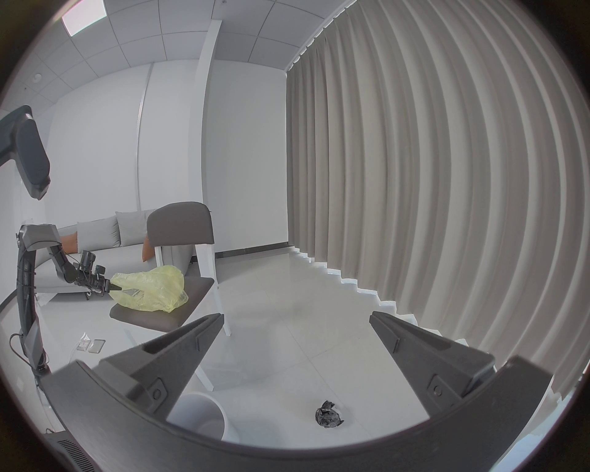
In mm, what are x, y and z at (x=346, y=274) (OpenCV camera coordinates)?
(484, 354, 1427)

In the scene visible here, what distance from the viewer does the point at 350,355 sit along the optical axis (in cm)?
68.6

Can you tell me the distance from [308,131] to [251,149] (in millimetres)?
846

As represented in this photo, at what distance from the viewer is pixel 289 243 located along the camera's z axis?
2482 mm

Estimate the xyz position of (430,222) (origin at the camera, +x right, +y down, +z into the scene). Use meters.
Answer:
(0.757, -0.078, 0.719)

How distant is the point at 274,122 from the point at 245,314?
2465 millimetres

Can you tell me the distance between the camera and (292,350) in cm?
75.0

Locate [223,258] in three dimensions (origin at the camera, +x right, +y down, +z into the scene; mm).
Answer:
(-997, 297, 2097)

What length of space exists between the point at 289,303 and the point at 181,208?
970 mm

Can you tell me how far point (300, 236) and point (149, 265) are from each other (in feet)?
5.66

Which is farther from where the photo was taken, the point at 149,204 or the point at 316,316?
the point at 149,204

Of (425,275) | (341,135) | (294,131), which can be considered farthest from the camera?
(294,131)

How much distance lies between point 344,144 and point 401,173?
55.7cm

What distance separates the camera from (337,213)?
1.48 m

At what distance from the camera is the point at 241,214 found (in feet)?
6.98

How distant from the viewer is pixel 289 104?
6.479 ft

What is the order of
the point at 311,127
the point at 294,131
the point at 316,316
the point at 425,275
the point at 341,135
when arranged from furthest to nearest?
1. the point at 294,131
2. the point at 311,127
3. the point at 341,135
4. the point at 316,316
5. the point at 425,275

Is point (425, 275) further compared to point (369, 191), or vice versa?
point (369, 191)

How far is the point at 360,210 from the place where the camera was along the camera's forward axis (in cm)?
125.0

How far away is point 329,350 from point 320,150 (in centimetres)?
170.2

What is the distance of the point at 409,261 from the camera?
84.2 centimetres

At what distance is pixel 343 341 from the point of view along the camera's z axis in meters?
0.79

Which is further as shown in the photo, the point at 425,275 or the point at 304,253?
the point at 304,253
